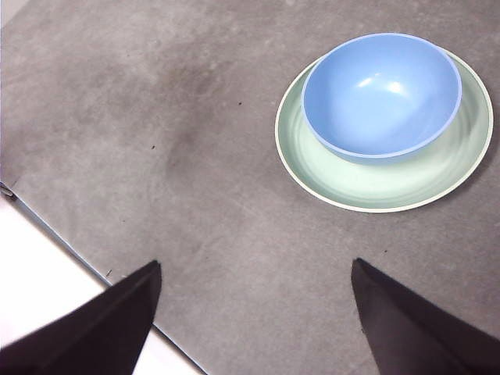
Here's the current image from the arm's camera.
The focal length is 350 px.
Before grasping the plate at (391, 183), should you move the gripper right?
Answer: Yes
